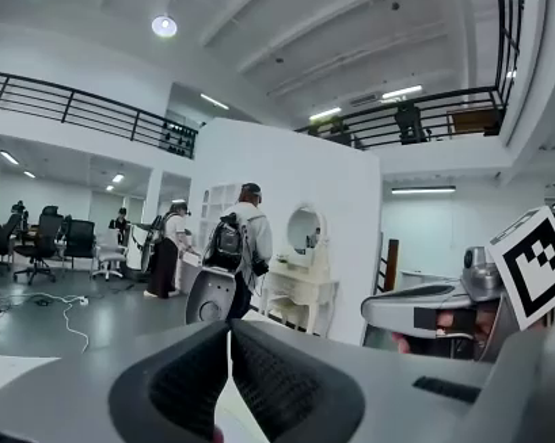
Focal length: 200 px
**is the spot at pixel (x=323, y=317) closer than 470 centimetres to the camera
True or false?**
True

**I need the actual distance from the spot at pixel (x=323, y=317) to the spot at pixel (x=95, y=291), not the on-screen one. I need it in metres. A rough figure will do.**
3.27 metres

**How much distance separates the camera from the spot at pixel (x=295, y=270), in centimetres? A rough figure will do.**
257 centimetres

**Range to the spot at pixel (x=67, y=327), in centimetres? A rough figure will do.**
123 centimetres

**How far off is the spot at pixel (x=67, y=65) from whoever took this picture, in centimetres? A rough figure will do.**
247 centimetres

